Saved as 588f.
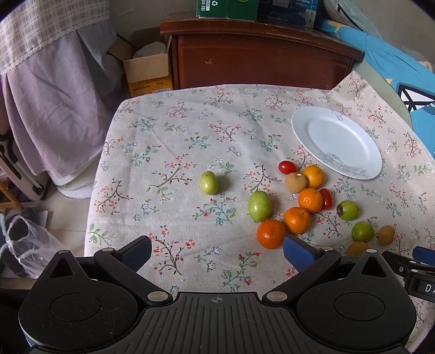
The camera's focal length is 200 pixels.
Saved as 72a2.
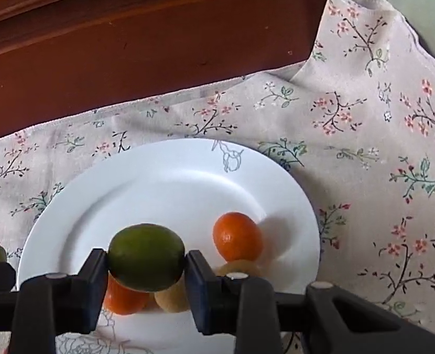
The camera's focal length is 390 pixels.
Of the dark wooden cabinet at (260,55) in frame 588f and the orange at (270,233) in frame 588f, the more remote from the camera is the dark wooden cabinet.
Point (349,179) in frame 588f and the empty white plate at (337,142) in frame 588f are 9.5 centimetres apart.
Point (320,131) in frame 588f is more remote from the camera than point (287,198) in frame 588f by 9.1 centimetres.
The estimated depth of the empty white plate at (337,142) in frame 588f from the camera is 33.7 centimetres.
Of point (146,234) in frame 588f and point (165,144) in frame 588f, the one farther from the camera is point (165,144) in frame 588f.
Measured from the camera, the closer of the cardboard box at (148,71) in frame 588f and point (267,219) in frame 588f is point (267,219) in frame 588f.
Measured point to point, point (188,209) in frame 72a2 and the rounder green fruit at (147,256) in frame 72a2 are 14.5 centimetres apart.
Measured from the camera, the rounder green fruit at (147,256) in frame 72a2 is 13.7 centimetres away.
